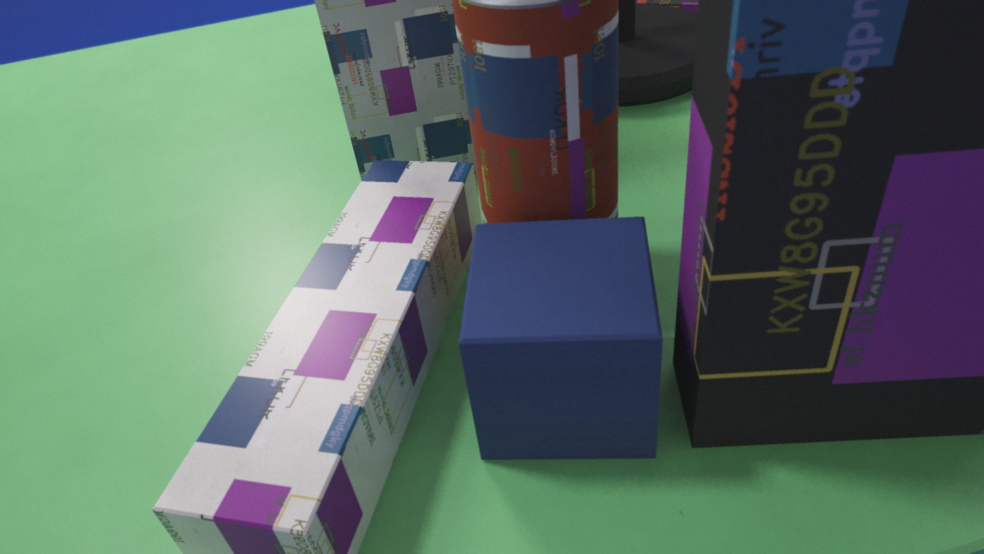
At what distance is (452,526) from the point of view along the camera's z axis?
0.767ft

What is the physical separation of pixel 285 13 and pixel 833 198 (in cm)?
54.0

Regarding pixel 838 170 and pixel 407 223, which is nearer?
pixel 838 170

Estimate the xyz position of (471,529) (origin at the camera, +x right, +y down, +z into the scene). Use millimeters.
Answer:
(-7, 79, 232)

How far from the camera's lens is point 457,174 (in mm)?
321

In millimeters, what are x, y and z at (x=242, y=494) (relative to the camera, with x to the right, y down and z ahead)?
(-69, 60, 206)

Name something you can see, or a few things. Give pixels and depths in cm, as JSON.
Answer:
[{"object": "box", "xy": [332, 375], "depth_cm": 23.7}]

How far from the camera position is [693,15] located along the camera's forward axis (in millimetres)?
473

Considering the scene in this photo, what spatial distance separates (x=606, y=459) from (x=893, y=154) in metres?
0.13

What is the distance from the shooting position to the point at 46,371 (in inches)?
12.19

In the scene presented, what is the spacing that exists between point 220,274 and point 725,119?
25.7 centimetres

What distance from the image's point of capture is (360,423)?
8.85 inches

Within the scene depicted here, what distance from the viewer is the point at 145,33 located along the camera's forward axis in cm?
252.6

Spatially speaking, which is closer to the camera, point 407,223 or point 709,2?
point 709,2

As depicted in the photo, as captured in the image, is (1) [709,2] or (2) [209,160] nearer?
(1) [709,2]

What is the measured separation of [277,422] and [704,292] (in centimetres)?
13.2

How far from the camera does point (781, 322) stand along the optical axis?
0.21 metres

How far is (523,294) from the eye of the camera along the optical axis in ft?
0.74
